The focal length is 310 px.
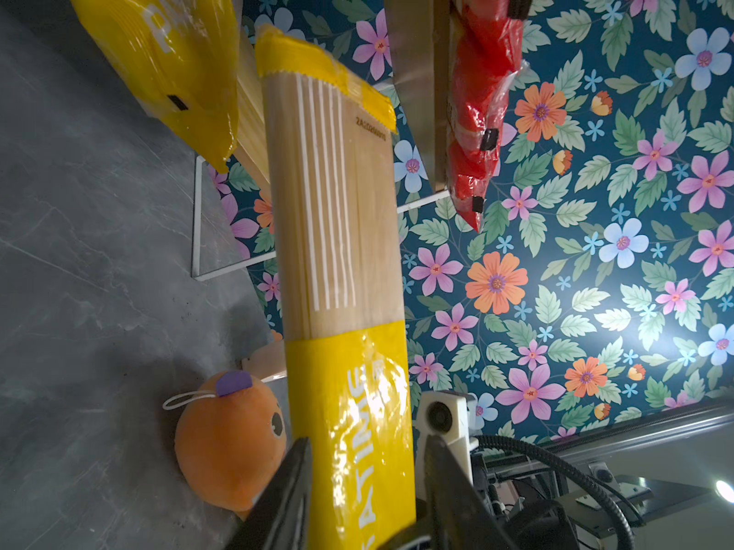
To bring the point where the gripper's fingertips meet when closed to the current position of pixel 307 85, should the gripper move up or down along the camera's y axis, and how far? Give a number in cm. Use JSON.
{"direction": "up", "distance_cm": 11.9}

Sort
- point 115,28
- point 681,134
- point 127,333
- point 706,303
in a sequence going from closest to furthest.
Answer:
point 115,28
point 127,333
point 681,134
point 706,303

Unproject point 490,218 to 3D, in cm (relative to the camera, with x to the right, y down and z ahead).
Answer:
(23.5, -10.0, 58.1)

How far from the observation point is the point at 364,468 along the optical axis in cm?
11.2

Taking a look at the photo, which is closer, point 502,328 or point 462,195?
point 462,195

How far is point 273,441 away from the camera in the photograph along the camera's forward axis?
0.953 ft

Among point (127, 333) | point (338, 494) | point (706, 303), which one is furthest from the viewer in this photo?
point (706, 303)

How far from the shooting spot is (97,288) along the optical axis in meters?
0.27

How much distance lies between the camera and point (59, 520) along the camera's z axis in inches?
7.99

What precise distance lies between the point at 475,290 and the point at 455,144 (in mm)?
404

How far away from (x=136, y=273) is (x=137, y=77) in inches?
9.17

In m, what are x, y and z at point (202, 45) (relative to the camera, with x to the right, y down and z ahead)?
(-0.084, -0.110, 0.160)

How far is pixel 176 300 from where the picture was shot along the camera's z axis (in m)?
0.36

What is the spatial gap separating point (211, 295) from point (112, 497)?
0.772 ft

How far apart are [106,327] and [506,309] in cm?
61.7

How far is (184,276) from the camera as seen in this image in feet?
1.28

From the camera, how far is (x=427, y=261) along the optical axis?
0.61 m

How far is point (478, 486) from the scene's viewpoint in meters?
0.32

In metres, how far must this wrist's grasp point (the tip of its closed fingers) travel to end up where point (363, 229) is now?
0.08

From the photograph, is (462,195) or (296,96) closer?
(296,96)

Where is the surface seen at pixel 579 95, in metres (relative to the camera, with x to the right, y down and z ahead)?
(0.369, -0.291, 0.528)

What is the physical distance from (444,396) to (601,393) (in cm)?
62.1

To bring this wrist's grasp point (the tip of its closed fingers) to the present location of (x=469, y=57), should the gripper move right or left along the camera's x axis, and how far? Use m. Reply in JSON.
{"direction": "right", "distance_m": 0.063}

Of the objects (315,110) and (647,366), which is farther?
(647,366)

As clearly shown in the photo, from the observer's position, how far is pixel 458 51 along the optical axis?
0.661 ft

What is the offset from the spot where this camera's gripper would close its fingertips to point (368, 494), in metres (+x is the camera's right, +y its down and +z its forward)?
(0.000, 0.024, 0.018)

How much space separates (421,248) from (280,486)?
555 mm
